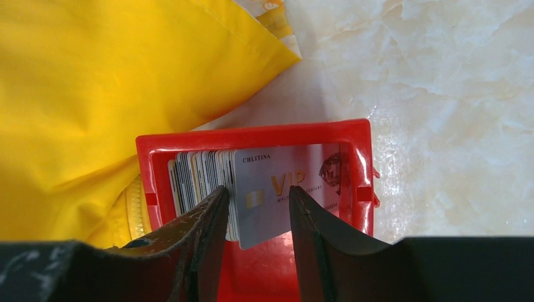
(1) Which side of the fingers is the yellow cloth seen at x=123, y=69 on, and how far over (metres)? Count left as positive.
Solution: 0.087
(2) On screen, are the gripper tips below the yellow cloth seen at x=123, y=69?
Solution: yes
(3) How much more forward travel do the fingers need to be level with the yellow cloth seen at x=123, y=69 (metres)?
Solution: 0.070
